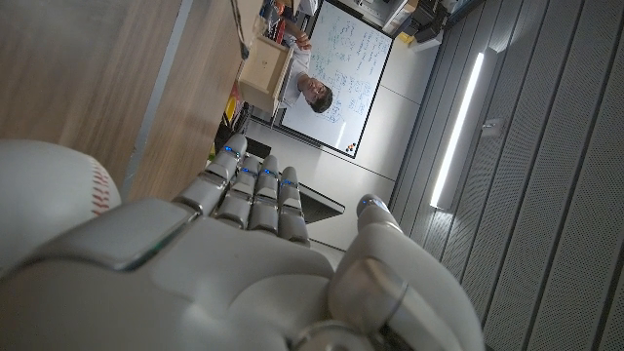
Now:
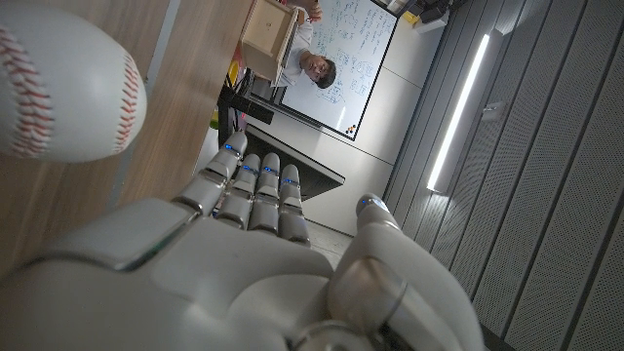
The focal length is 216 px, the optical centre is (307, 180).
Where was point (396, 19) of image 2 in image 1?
[391, 39]
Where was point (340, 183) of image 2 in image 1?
[340, 212]
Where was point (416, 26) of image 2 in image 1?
[411, 46]
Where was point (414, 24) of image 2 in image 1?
[410, 44]
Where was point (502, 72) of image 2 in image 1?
[499, 89]
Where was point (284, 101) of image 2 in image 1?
[283, 122]
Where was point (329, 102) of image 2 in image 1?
[328, 122]
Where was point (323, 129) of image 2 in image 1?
[323, 147]
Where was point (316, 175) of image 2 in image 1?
[317, 205]
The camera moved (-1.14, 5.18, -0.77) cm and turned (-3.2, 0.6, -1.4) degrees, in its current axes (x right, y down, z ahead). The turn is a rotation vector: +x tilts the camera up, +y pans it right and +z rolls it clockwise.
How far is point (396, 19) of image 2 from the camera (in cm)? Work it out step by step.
Match in image 1: (391, 39)
Lens distortion: small, but non-square pixels can throw off triangulation
Estimated depth ≈ 207.6 cm
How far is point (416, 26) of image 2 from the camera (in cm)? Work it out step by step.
Match in image 1: (411, 46)
Lens distortion: small, but non-square pixels can throw off triangulation
Estimated depth ≈ 226.9 cm
